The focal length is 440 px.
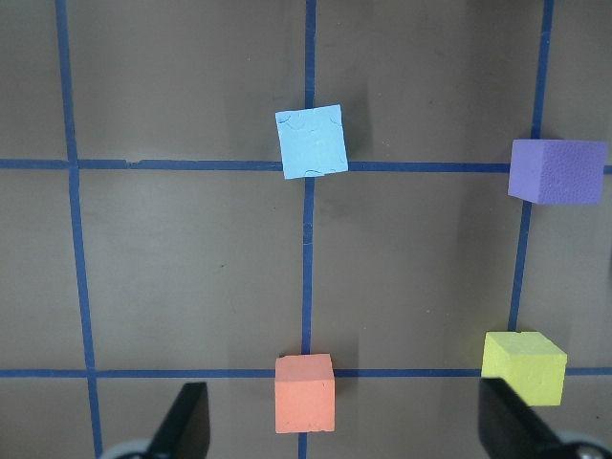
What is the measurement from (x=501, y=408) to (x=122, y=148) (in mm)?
427

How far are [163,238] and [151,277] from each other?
46 millimetres

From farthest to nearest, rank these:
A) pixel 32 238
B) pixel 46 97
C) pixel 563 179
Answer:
1. pixel 32 238
2. pixel 46 97
3. pixel 563 179

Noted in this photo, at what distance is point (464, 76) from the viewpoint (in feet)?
1.467

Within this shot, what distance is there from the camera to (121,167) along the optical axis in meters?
0.456

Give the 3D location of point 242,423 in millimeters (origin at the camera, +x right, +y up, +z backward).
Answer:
(-77, -227, -521)

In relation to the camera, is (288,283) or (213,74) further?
(288,283)

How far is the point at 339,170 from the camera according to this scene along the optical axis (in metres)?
0.405

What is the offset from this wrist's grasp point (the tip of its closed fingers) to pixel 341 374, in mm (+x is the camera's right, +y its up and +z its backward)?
(27, -109, -351)

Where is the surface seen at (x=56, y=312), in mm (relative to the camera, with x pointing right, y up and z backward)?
(-275, -91, -486)

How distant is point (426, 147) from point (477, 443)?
1.186ft

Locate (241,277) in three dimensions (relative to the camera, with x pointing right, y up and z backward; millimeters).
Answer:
(-72, -53, -484)

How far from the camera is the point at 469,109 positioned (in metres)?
0.454

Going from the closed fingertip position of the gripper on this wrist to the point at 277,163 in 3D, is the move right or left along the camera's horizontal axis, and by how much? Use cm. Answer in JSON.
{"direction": "left", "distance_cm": 4.3}

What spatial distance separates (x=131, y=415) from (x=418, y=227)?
1.285 ft

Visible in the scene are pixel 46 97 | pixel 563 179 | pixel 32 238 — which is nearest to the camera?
pixel 563 179

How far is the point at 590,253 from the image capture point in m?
0.491

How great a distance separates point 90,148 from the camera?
1.481 feet

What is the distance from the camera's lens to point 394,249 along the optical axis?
48.3cm

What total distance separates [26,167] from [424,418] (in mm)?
519

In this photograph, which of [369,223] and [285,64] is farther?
[369,223]

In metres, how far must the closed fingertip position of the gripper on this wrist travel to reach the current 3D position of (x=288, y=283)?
0.329

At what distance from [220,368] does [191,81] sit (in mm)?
312

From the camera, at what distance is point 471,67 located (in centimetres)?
44.6

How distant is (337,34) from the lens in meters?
0.436

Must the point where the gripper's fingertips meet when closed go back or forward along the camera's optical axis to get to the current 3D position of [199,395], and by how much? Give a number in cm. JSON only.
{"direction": "back", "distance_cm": 2.5}

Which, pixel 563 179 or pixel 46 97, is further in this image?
pixel 46 97
